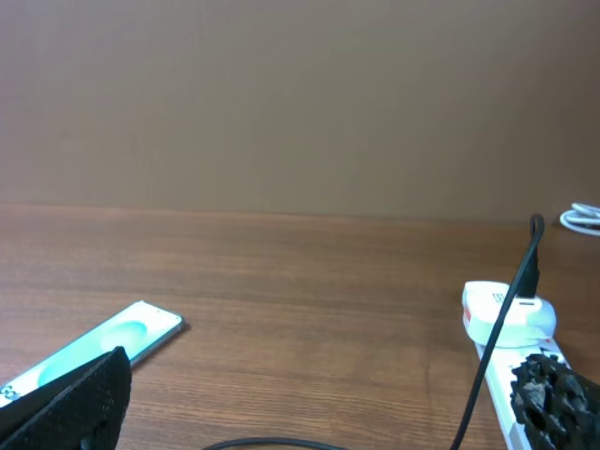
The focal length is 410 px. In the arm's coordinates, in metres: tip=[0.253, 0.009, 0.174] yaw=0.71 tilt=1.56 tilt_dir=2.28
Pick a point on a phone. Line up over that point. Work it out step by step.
Phone: pixel (145, 325)
Where the gripper would land: below the picture
Gap right in the picture ≈ -0.168 m
Gap up in the picture ≈ 0.228 m
Picture right, in the arm's axes = (cos(yaw), sin(yaw)) = (cos(0.71), sin(0.71)) = (0.758, 0.652)
Picture up, in the arm's axes = (-sin(yaw), cos(yaw)) = (-0.652, 0.758)
Move = gap right × picture right + gap up × picture up = -0.168 × (0.758, 0.652) + 0.228 × (-0.652, 0.758) = (-0.276, 0.063) m
Goal = tip + move = (0.253, 0.009) + (-0.276, 0.063) = (-0.023, 0.072) m
Distance to move = √((-0.276)² + 0.063²) = 0.283 m
Already lined up (within 0.02 m)? 0.283 ≥ 0.02, so no
